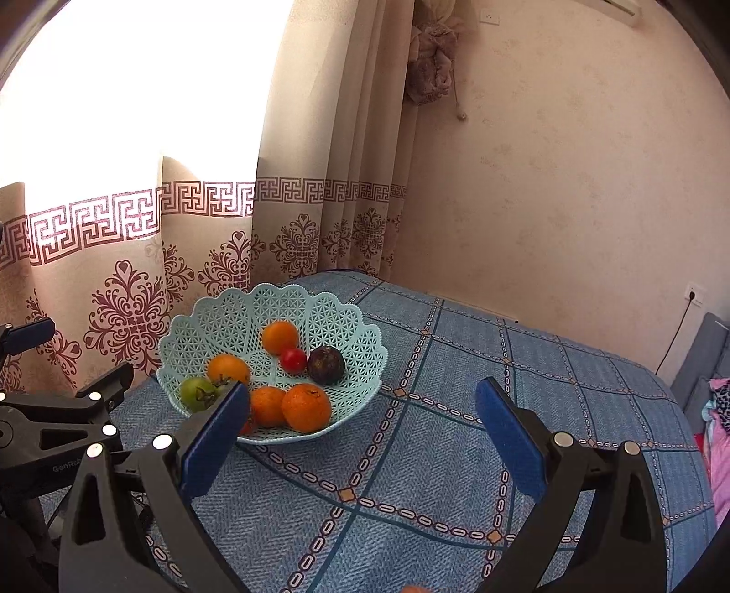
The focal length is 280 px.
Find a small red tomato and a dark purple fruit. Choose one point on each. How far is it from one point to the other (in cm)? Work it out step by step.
Small red tomato: pixel (292, 359), depth ≈ 27.1 cm
Dark purple fruit: pixel (325, 365), depth ≈ 26.4 cm
Offset in the image plane ≈ 3.4 cm
Depth offset = 27.1 - 26.4 = 0.7 cm
Total distance = √(offset in the image plane² + depth offset²) = √(3.4² + 0.7²) = 3.5 cm
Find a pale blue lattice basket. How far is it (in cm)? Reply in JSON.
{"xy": [229, 322], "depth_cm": 30.2}
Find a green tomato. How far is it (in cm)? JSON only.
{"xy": [199, 392], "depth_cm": 17.7}
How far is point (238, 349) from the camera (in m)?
0.296
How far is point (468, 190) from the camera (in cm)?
96.5
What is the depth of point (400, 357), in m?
0.333
